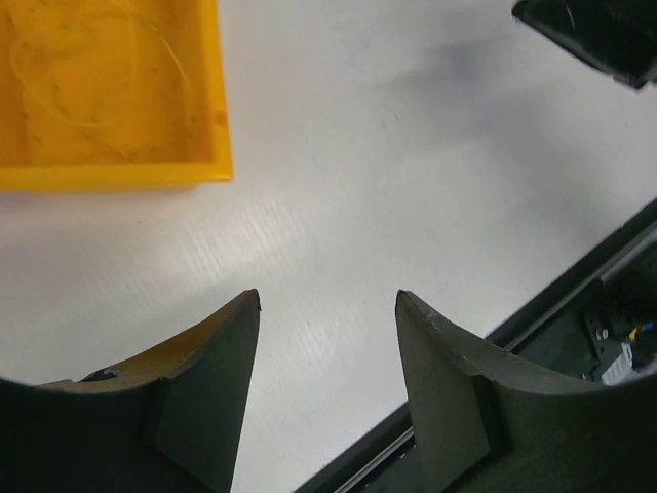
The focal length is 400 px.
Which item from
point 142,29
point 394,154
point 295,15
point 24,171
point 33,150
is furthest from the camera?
point 394,154

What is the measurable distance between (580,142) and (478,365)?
503 mm

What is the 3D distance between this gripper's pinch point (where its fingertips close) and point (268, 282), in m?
0.164

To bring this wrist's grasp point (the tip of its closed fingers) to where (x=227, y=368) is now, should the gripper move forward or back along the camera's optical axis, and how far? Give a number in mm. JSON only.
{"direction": "back", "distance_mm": 45}

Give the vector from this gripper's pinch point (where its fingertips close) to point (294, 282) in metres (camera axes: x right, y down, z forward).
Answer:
(-0.027, 0.006, 0.166)

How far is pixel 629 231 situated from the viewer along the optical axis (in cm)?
51.7

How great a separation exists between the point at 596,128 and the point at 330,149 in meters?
0.372

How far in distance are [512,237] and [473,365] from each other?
38.2 cm

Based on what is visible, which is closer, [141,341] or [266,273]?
[141,341]

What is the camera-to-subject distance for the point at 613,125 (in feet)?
1.659

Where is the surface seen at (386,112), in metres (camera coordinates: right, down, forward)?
(0.049, -0.124, 0.357)

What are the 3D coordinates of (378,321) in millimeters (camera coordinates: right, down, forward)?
(41, 60, 349)

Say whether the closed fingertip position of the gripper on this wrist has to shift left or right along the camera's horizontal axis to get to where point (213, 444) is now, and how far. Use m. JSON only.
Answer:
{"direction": "left", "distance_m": 0.026}

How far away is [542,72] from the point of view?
0.449 metres

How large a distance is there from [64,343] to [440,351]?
25.1cm

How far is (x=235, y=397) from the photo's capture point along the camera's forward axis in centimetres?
11.3

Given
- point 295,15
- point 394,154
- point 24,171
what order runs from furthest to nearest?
1. point 394,154
2. point 295,15
3. point 24,171

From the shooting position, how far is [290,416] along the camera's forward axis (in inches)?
12.29

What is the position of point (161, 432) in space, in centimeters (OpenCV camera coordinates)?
(-2.8, 2.9, 6.5)

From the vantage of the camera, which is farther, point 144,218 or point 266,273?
point 266,273

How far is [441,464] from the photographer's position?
0.295 feet

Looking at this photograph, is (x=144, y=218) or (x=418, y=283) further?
(x=418, y=283)

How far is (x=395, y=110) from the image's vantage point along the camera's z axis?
1.185 feet

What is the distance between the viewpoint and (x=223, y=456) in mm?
101

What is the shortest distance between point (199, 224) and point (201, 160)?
52 millimetres

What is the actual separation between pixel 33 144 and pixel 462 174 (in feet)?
1.133

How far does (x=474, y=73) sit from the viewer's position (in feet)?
1.324
